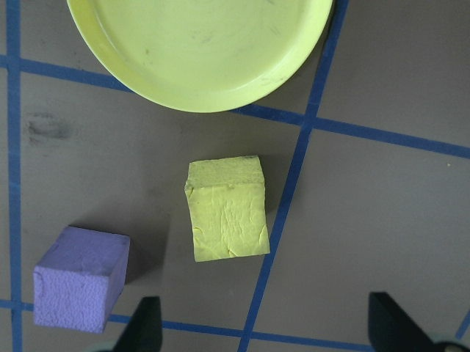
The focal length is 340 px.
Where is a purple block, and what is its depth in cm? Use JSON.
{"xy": [78, 275], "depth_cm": 25.7}
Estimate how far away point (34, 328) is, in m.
0.35
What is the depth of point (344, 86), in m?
0.28
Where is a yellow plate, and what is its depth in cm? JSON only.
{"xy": [193, 55], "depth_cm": 26.0}
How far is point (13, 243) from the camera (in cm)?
31.4
